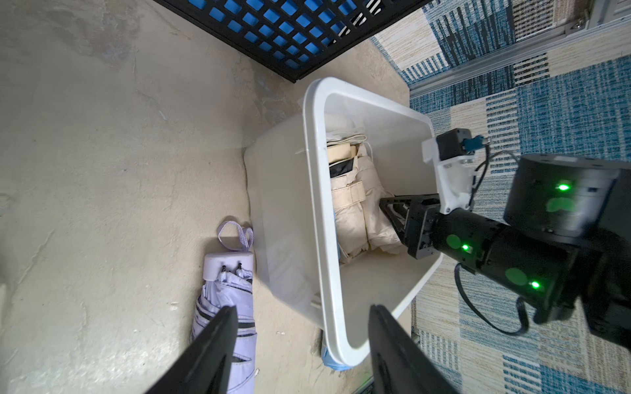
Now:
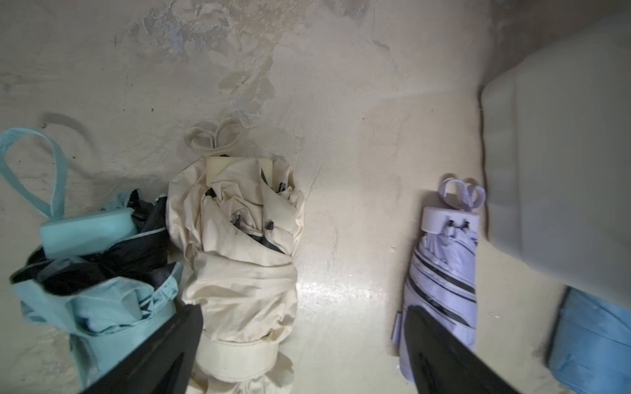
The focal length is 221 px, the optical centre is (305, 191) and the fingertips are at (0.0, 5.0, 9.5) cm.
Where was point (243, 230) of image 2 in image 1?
out of view
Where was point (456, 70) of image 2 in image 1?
[231, 130]
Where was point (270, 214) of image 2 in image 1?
out of view
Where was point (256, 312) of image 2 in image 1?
out of view
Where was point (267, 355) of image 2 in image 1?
out of view
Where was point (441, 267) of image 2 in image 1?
[216, 313]
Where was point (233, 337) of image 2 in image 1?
out of view
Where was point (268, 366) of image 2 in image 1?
out of view
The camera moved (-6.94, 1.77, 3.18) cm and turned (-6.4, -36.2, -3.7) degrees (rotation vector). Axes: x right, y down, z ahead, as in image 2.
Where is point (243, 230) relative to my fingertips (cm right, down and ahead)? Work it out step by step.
In image 1: out of view, so can't triangulate
Depth: about 15.0 cm
Right of the camera = (x - centre x) * depth / focal length = (243 - 305) * 15.0 / 221 = -4.2 cm
Down from the camera = (y - centre y) * depth / focal length = (230 - 191) * 15.0 / 221 = 2.6 cm
From the fingertips = (right, down, depth) - fingertips = (-4.2, 2.6, 15.0) - (0.0, 5.0, 9.5) = (-4.2, -2.4, 5.5) cm
If I closed now, would that point be between the fingertips? no
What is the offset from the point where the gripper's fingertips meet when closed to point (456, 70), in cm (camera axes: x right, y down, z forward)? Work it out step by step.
In image 1: (231, 130)
Lens distortion: small
Without the rotation = (231, 130) rotated by (6.4, 36.2, 3.7) degrees = (381, 102)
Shift in x = 381 - 456 = -75 px
Pixels from centre = 381 - 305 = 76 px
Depth = (focal length * move right - pixels from centre * move ahead) / shift = (221 * (-6.94) - 76 * 3.18) / (-75) = (-1533.74 - 241.68) / (-75) = -1775.42 / (-75) = 23.7 cm
Right of the camera: about 16.4 cm
Down from the camera: about -12.2 cm
From the fingertips = (right, down, depth) - fingertips = (16.4, -12.2, 23.7) - (0.0, 5.0, 9.5) = (16.4, -17.2, 14.2) cm
If I closed now, would that point be between the fingertips? no
